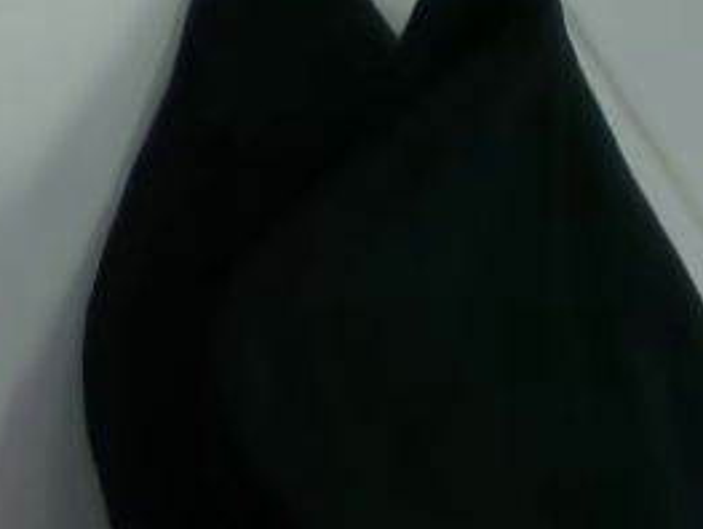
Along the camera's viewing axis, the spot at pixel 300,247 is 248 millimeters out.
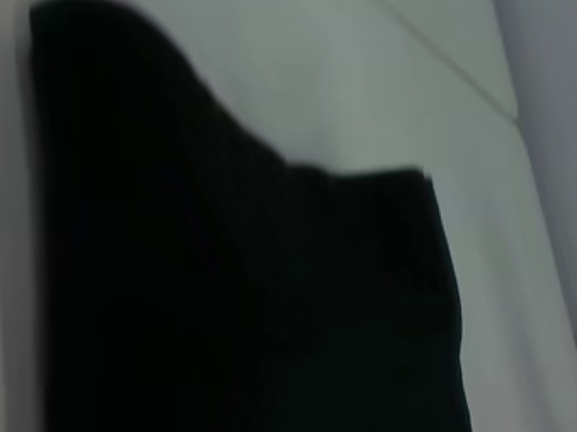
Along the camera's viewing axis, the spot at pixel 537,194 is 921 millimeters out.
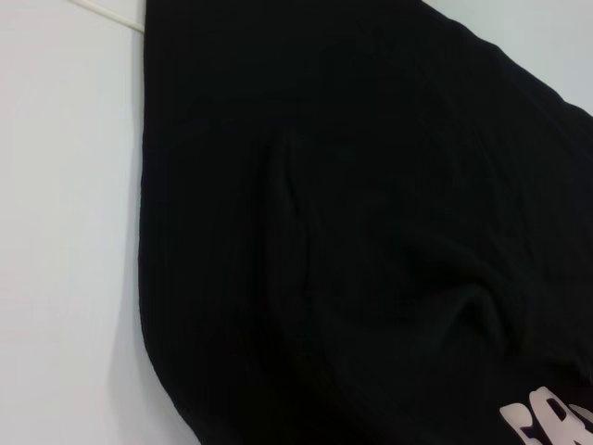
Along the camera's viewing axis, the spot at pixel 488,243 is 369 millimeters out.
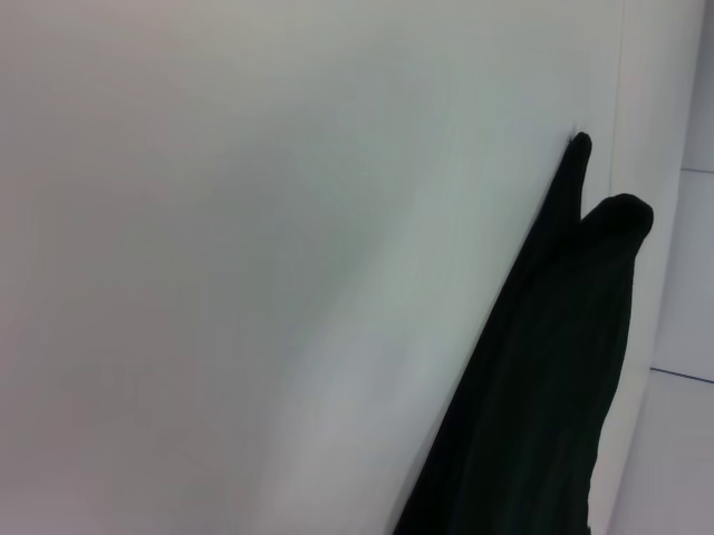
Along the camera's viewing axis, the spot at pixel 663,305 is 1165 millimeters out.
